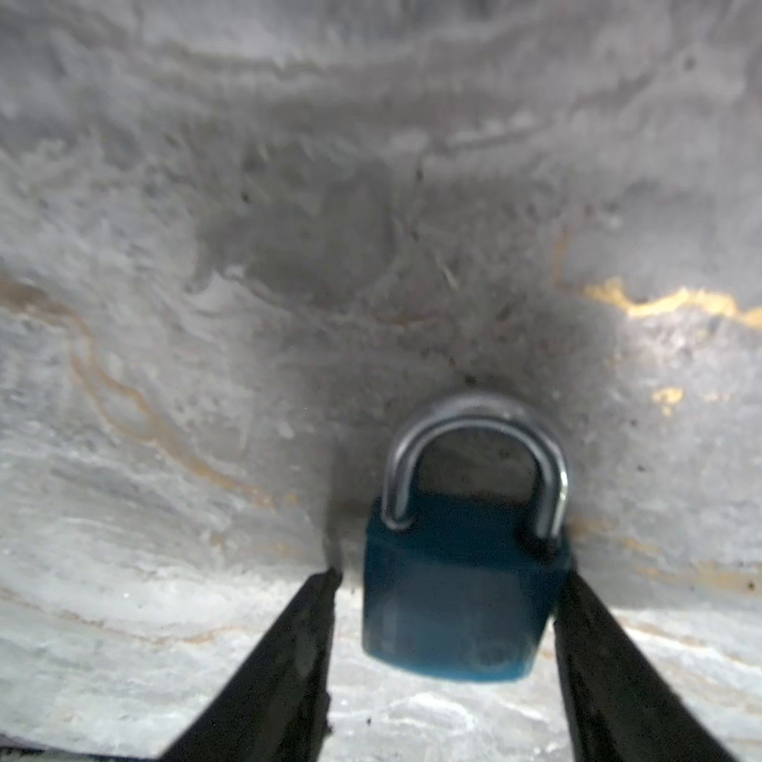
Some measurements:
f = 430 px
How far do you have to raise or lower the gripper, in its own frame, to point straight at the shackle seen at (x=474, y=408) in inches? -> 1.9 in up
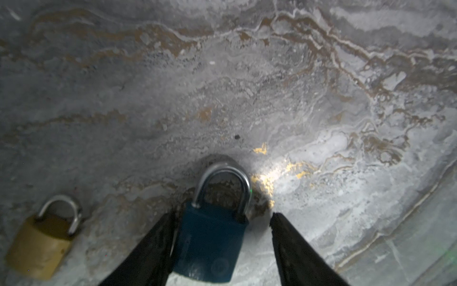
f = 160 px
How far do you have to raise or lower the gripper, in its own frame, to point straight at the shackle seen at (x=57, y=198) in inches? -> 0.8 in up
